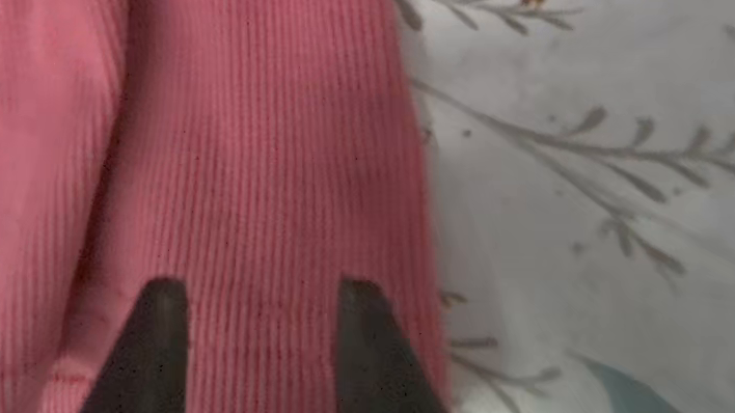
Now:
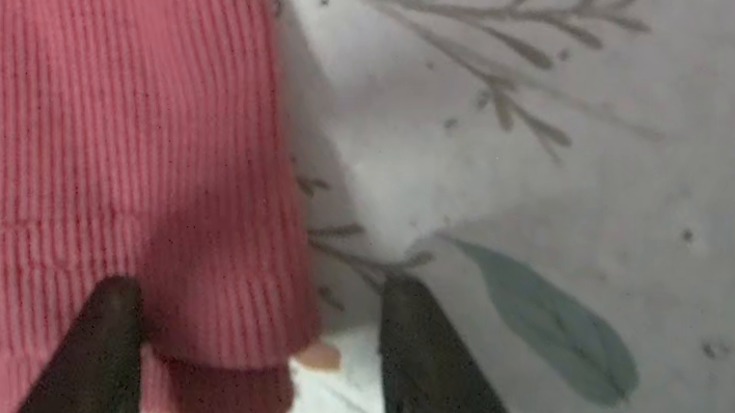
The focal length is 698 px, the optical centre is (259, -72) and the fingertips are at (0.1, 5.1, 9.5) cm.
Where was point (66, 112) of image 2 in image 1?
[234, 211]
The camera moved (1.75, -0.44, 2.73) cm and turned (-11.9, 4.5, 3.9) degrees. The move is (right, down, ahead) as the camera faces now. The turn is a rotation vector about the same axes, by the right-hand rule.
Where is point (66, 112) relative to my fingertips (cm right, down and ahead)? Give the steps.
In image 1: (234, 211)
Lens distortion: small
Without the rotation = (234, 211) rotated by (11.9, -4.5, -3.9) degrees = (195, 57)
Parallax in x = 195 - 66 = 129 px
Pixels from centre = 195 - 259 = -64 px
Depth = (focal length × move right - pixels from centre × move ahead) / parallax = (698 × 1.75 - (-64) × 2.73) / 129 = (1221.5 - (-174.72)) / 129 = 1396.22 / 129 = 10.8 cm
Right of the camera ≈ -3.0 cm
Down from the camera ≈ 2.7 cm
Offset = (right, down, depth) - fingertips = (-3.0, 2.7, 10.8) - (0.1, 5.1, 9.5) = (-3.1, -2.4, 1.3) cm
Between the fingers? no
